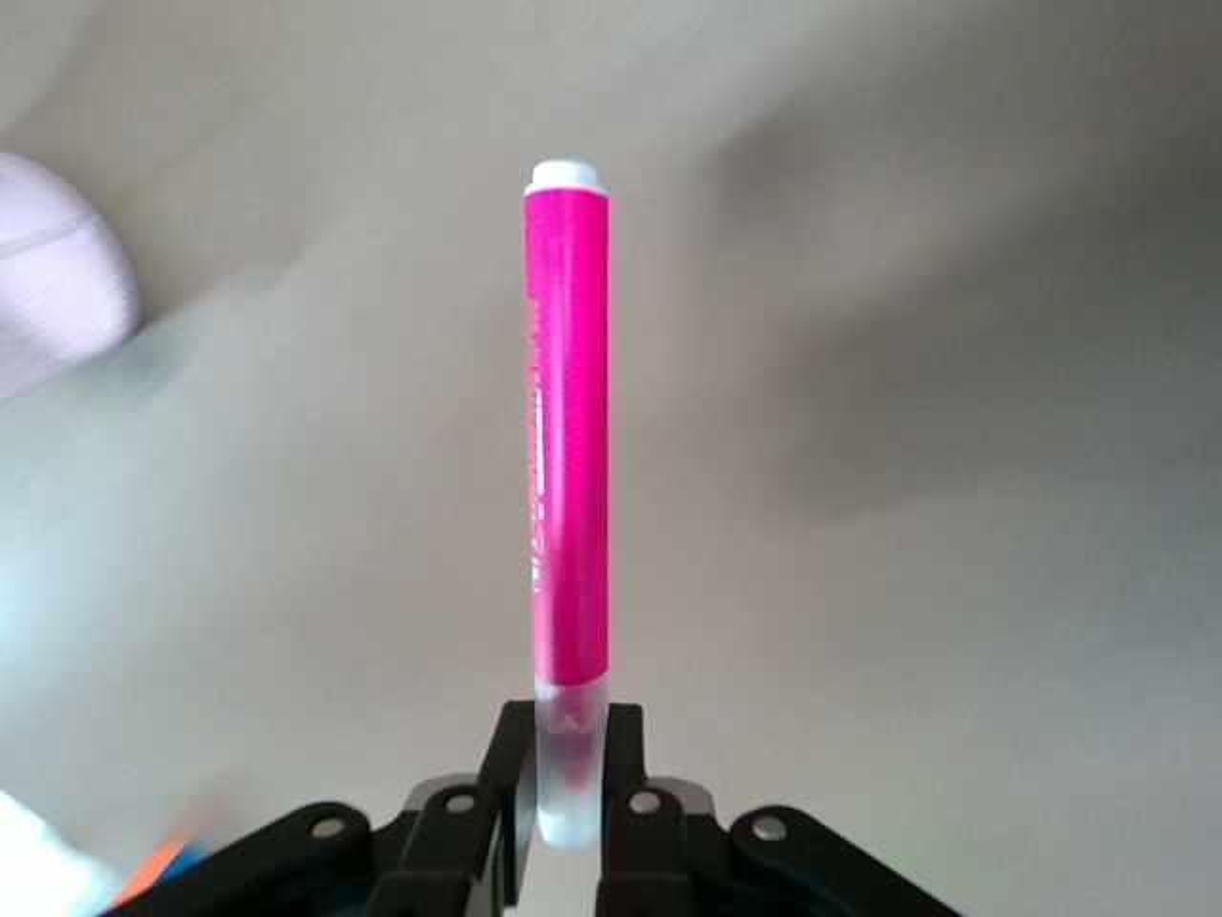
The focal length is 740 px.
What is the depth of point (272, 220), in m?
0.25
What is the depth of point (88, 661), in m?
0.49
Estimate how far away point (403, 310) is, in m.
0.26
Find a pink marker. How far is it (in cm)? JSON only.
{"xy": [566, 201], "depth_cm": 11.1}
